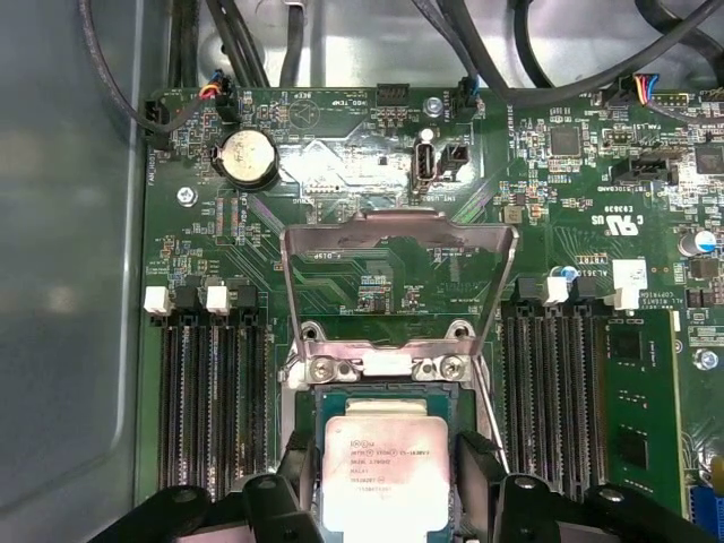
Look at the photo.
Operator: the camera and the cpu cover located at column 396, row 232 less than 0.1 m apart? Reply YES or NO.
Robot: NO
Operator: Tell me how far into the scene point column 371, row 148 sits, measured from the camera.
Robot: It's roughly 0.174 m from the lens.
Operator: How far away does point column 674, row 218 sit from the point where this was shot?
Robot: I'd say 0.173 m.
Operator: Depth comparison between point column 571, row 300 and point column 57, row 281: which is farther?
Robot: That would be point column 571, row 300.
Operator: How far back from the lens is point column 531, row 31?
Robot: Maybe 0.194 m.
